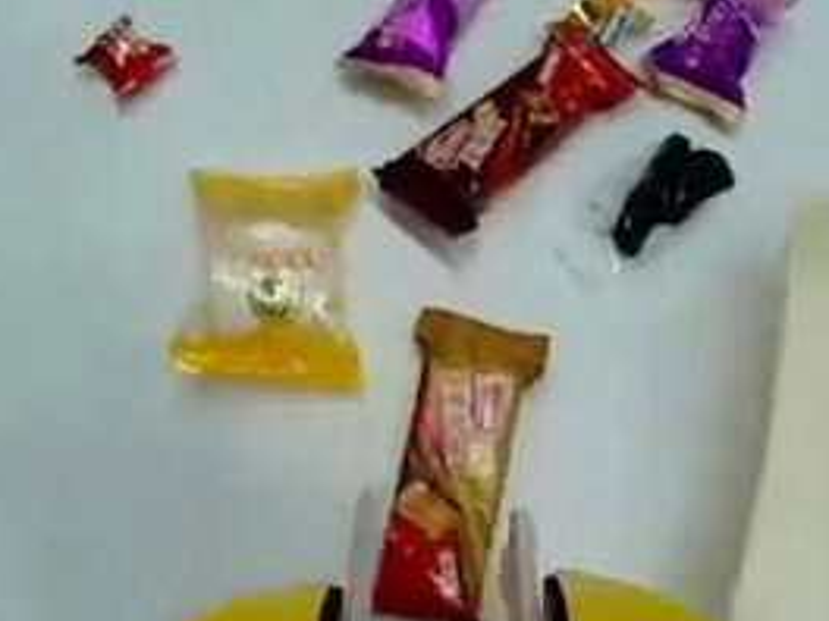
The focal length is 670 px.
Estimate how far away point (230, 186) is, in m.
0.198
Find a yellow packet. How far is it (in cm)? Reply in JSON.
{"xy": [271, 277], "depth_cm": 17.6}
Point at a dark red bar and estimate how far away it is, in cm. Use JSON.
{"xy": [510, 120], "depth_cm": 20.6}
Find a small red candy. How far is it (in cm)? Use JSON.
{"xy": [120, 54], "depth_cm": 23.4}
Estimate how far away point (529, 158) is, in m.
0.209
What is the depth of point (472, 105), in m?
0.211
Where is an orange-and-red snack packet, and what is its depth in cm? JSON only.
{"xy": [450, 462], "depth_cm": 16.1}
